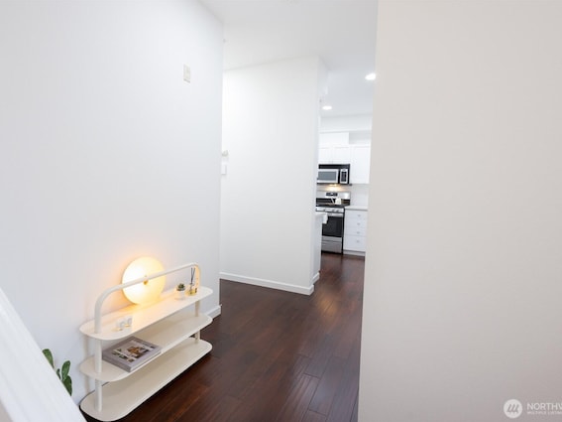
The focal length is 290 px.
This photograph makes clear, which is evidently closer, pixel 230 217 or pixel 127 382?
pixel 127 382

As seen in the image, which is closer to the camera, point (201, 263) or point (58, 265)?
point (58, 265)

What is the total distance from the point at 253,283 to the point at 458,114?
10.7ft

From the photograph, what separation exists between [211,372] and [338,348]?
1.00 metres

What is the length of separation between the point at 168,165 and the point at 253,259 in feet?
6.34

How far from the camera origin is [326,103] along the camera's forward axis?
5.32m

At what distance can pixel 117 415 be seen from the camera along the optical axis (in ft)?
5.03

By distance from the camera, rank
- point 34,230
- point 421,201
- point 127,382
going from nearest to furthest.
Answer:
point 421,201 → point 34,230 → point 127,382

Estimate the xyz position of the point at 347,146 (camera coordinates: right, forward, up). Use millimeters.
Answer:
(1338, 5962, 1299)

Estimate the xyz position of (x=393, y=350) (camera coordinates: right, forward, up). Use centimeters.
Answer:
(40, 105, -49)

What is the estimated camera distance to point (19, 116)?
52.8 inches

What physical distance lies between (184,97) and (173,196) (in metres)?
0.78

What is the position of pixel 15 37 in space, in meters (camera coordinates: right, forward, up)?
(-1.20, 1.32, 0.78)

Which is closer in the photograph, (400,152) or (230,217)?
(400,152)

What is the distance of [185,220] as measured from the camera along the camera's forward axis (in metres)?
2.42

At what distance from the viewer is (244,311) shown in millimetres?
2998

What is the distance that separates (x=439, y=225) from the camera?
0.96 m

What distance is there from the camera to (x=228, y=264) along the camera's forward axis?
394 cm

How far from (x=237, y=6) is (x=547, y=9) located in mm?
2284

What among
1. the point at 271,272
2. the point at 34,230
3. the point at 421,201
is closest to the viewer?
the point at 421,201

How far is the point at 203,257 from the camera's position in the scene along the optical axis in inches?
104

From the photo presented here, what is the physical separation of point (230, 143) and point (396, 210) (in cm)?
310

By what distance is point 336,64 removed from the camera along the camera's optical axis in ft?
11.7
